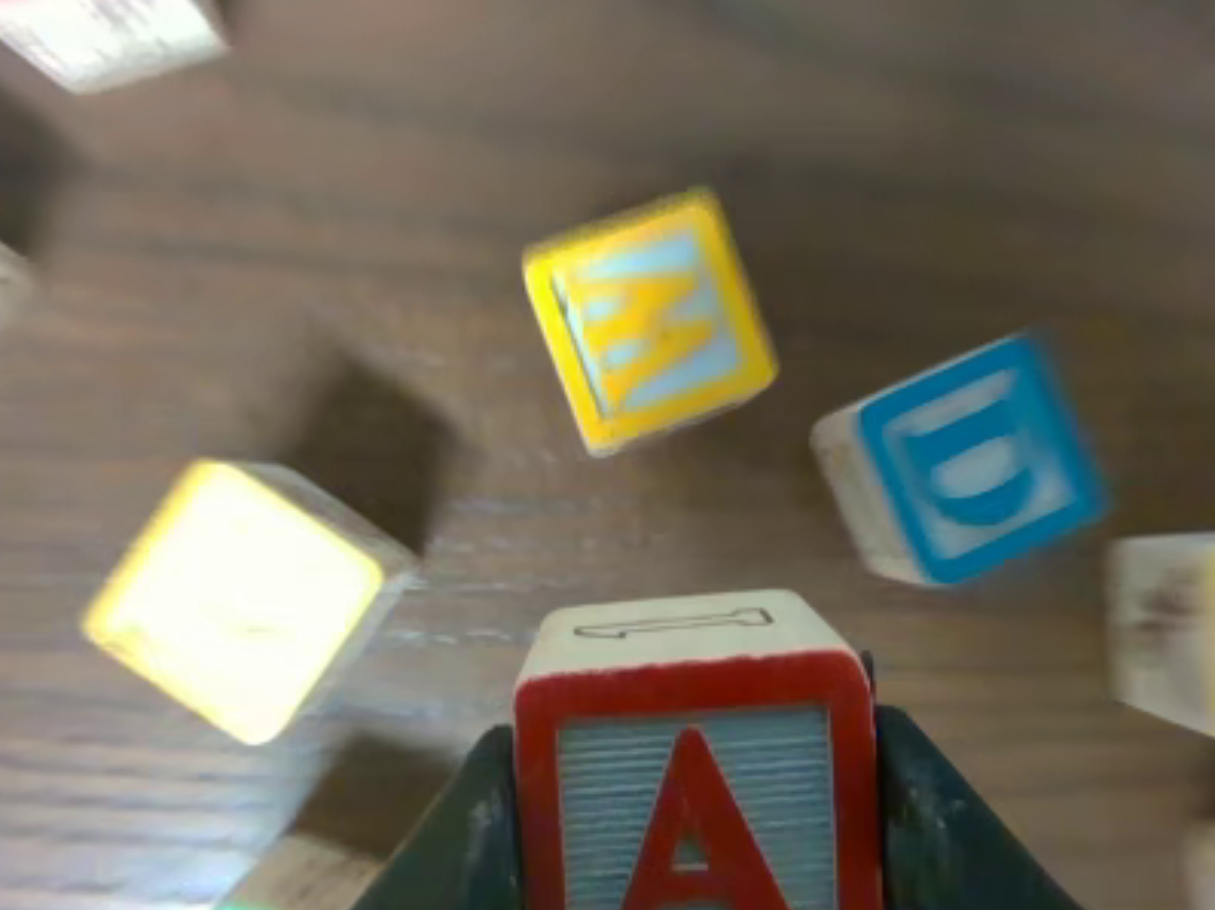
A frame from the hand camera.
[request] As the frame is displayed, does the yellow cube @ (642, 300) sit down or up from the red-framed cube @ (697, 725)?
[reply] up
[request] The yellow cube @ (642, 300) stays put while the red-framed cube @ (697, 725) is moved to it. Is that move closer to the camera or farther from the camera?
[reply] farther
[request] Looking at the gripper camera image, is the yellow cube @ (642, 300) wider than 2 cm? (yes/no)
[reply] yes
